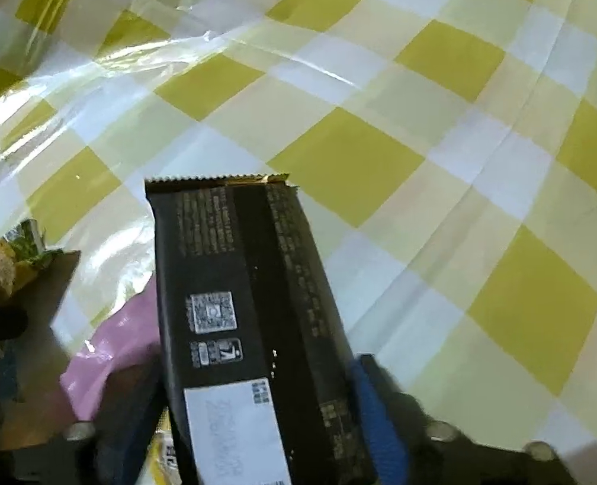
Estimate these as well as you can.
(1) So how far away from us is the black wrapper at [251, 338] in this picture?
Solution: Roughly 10.6 cm.
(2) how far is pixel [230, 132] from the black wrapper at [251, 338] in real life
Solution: Roughly 12.2 cm in a straight line.
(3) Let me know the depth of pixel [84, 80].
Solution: 24.2 cm from the camera.
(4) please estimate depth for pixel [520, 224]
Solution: I'd say 14.5 cm.
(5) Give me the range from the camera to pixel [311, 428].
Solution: Pixel [311, 428] sits about 9.4 cm away.
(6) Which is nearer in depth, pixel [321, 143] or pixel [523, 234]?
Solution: Pixel [523, 234], I think.
